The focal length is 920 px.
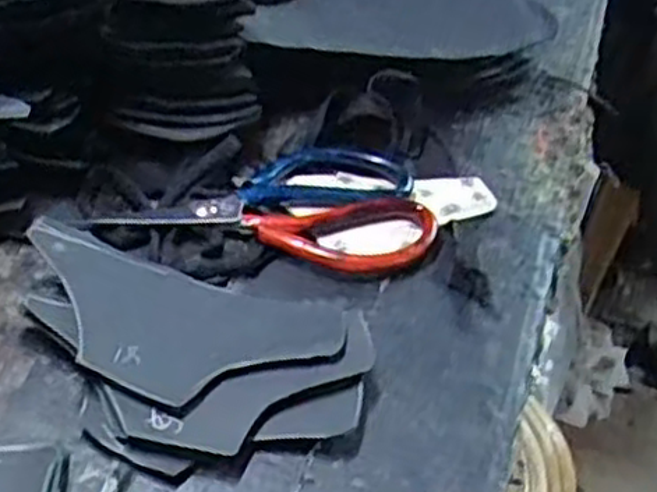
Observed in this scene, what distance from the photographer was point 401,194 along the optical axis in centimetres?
53.2

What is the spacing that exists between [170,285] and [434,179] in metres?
0.190

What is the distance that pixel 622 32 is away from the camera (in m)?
1.269

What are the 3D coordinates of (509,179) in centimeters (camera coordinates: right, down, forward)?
(10.7, -3.9, 57.2)

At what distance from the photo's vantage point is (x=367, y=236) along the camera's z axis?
0.506m

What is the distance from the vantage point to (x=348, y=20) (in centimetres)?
60.3

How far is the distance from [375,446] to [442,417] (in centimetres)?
3.8

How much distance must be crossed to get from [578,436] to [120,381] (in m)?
1.239

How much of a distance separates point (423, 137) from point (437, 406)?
20.6 cm

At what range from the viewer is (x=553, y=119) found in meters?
0.632

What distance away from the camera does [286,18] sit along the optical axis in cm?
57.1

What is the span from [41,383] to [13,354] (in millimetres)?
23

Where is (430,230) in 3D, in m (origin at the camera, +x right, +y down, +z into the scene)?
(0.054, -0.008, 0.508)

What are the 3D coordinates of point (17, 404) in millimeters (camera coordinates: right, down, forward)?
(-134, 69, 383)

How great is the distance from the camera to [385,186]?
0.551 meters

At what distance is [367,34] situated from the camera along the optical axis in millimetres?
600

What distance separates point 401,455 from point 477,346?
83 millimetres

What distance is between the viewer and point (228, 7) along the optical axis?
0.521m
